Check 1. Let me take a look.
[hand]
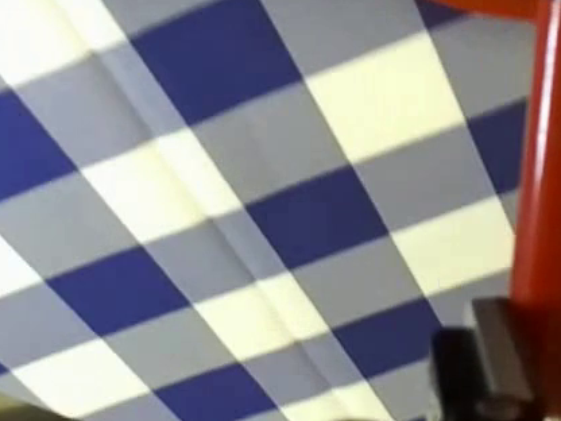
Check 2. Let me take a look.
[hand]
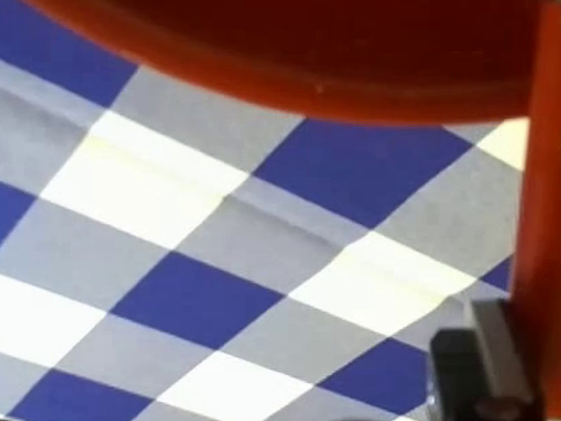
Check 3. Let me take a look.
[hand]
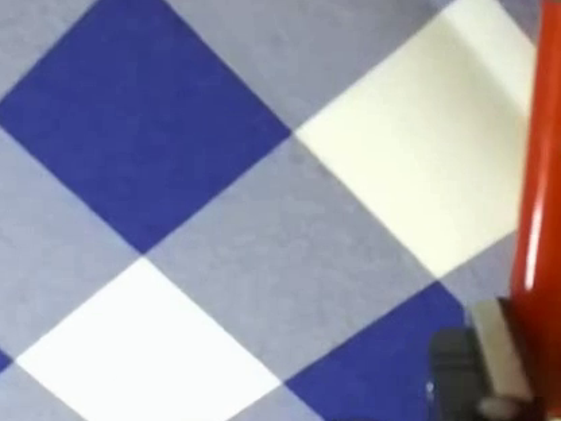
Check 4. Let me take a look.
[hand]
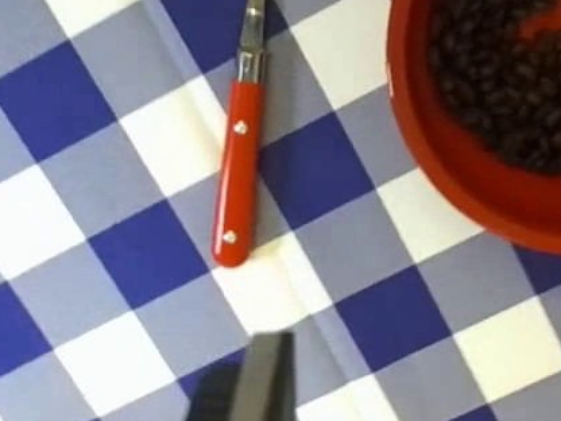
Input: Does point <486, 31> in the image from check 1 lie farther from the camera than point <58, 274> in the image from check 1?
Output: no
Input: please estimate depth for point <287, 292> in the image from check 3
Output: about 20.8 centimeters
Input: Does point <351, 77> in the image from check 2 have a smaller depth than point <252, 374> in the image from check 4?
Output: no
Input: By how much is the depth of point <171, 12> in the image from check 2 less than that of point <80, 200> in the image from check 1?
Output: 21.1 centimeters
